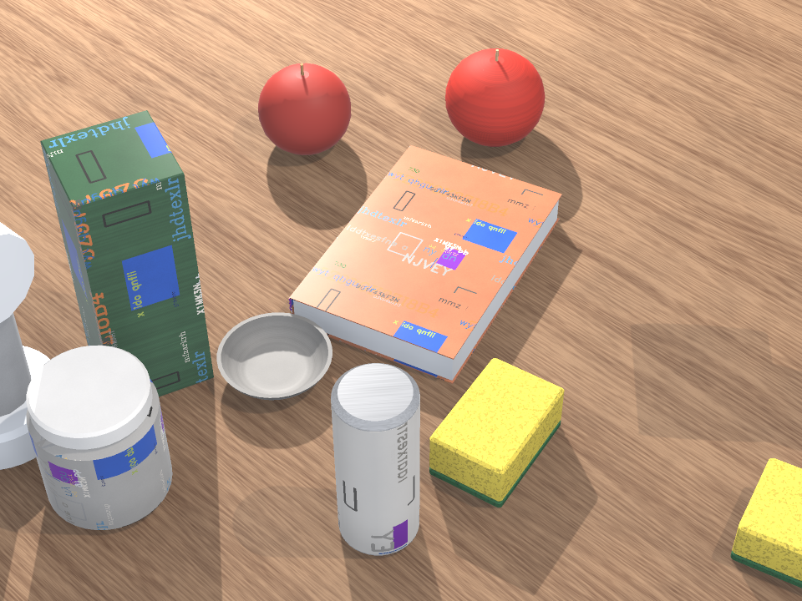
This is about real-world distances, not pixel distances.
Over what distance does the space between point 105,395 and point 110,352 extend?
0.04 m

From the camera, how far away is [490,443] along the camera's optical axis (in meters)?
0.97

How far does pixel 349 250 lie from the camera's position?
1.11 m

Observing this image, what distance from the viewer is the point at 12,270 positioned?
2.981 ft

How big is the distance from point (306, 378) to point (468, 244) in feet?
0.55

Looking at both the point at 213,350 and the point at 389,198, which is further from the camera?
the point at 389,198

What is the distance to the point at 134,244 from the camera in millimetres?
941

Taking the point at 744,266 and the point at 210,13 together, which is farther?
the point at 210,13

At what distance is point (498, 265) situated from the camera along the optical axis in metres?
1.10

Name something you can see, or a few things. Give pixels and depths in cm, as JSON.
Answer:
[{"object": "can", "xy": [377, 457], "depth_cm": 87.5}, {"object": "jar", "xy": [98, 437], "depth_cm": 90.0}]

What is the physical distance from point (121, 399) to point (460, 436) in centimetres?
22.2

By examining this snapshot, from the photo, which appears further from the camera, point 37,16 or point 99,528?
point 37,16

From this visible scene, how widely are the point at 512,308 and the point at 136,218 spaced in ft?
1.03

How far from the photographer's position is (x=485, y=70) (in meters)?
1.19

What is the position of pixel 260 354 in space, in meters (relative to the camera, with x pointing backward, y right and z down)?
(-1.070, -0.102, 0.039)

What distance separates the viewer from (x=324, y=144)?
3.950ft

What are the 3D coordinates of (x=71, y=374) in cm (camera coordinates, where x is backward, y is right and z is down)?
(-93.1, -20.8, 4.7)

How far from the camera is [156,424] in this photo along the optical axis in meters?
0.93
